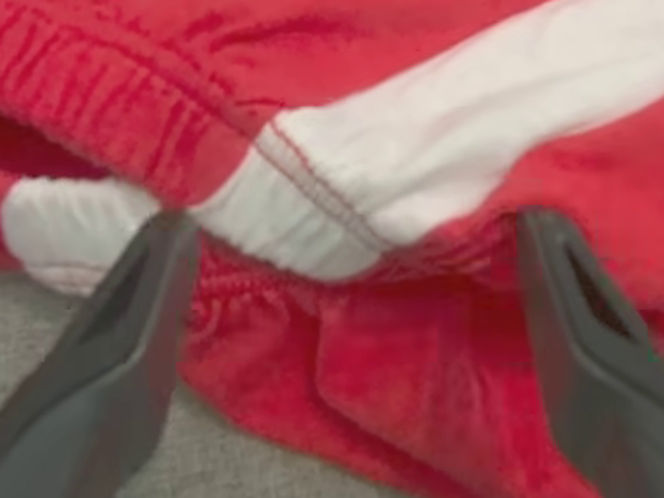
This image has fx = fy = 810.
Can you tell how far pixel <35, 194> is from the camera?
11.3 cm
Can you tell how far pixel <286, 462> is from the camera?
13.1 cm
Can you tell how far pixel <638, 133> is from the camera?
11.1 cm
